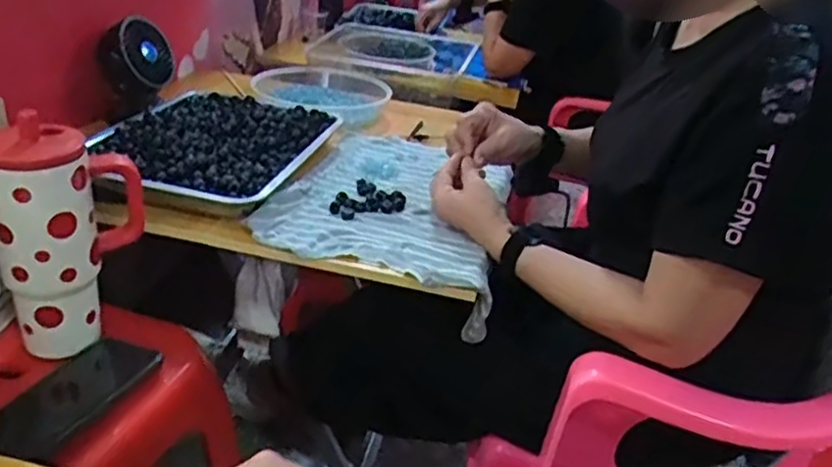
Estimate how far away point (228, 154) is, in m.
0.935
